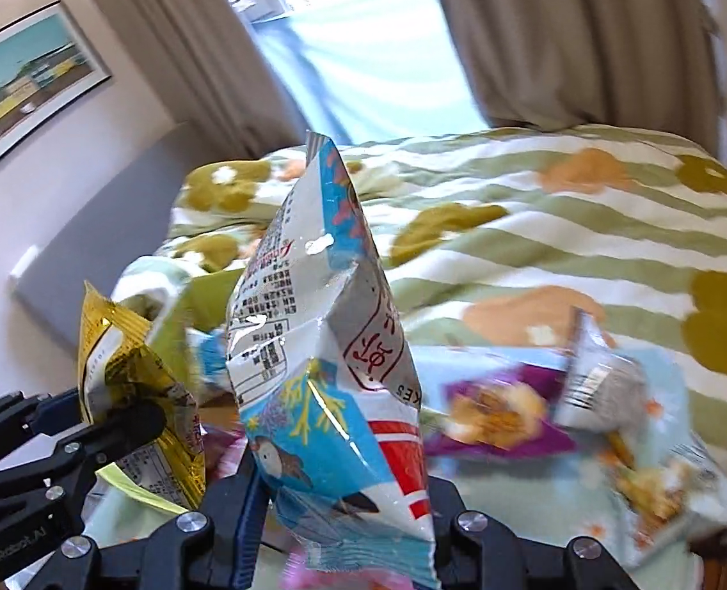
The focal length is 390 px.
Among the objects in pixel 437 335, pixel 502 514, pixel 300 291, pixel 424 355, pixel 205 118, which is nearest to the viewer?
pixel 300 291

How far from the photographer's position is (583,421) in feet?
0.905

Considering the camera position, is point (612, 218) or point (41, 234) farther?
point (41, 234)

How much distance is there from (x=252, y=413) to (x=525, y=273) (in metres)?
0.753

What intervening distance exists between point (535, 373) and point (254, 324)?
293 mm

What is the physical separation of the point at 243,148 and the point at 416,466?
1.765 meters

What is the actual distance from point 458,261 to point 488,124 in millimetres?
817

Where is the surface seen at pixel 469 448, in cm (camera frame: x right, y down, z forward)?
(9.4, 12.9, 31.2)

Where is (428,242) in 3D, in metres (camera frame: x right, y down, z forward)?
(0.153, -0.124, 0.911)

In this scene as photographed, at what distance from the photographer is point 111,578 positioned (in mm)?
52

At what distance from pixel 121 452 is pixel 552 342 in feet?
2.080

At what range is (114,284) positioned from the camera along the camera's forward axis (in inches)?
48.10

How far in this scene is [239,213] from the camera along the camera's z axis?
1.241 m

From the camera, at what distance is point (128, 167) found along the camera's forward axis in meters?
1.326

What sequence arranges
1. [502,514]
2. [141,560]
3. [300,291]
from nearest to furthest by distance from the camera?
[141,560] → [300,291] → [502,514]

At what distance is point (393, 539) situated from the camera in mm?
72

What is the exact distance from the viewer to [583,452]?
0.314 metres

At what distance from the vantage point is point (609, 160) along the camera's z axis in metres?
0.852

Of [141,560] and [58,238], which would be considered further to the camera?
[58,238]

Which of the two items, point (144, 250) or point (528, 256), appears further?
point (144, 250)

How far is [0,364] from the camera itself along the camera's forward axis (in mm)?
898

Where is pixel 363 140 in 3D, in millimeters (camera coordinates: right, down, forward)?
(9, -707, 1695)

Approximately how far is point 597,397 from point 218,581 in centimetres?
31.2
